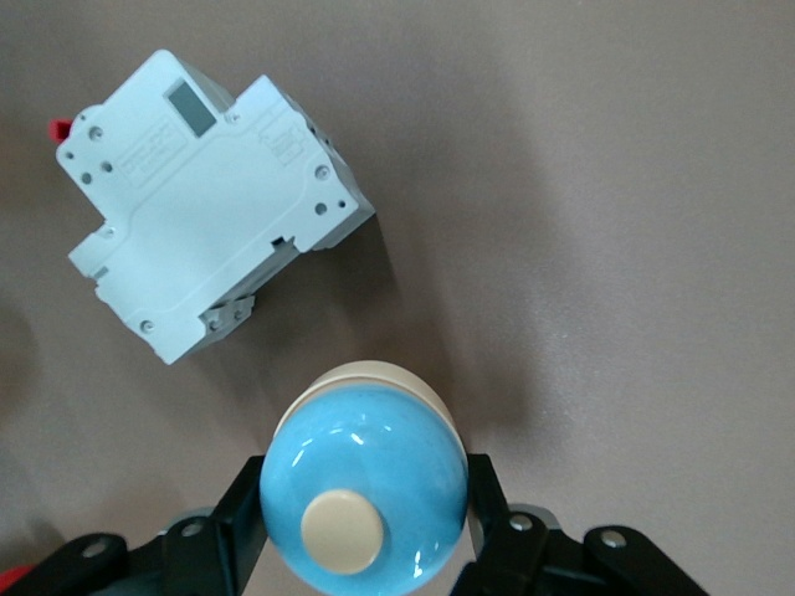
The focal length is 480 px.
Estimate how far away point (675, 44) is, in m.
0.147
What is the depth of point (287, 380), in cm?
17.2
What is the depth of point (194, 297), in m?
0.134
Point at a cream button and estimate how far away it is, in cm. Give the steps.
Location: (342, 533)
Edge pixels: (312, 501), (372, 561)
Span in pixels = sqrt((372 - 312)^2 + (561 - 501)^2) = 85 px
Real span: about 2.0 cm
Distance = focal length * real span / span in pixels = 480 * 2.0 / 85 = 11.3 cm
